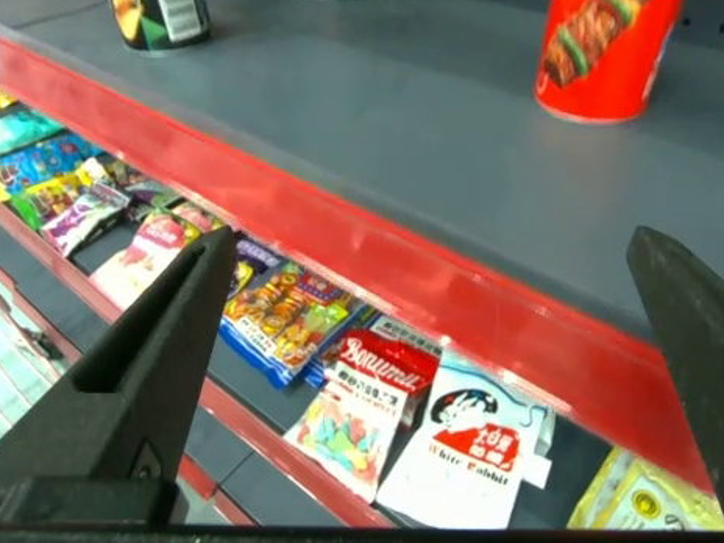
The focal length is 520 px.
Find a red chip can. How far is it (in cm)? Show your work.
Pixel: (612, 17)
Edges: (544, 36), (661, 56)
Apparent span = √((661 - 544)² + (56 - 36)²) = 119 px
Real span ≈ 6.1 cm
Depth = focal length · real span / apparent span = 520 · 6.1 / 119 = 26.7 cm
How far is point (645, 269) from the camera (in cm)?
12.5
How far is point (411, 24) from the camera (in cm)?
42.1
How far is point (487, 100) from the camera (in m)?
0.32
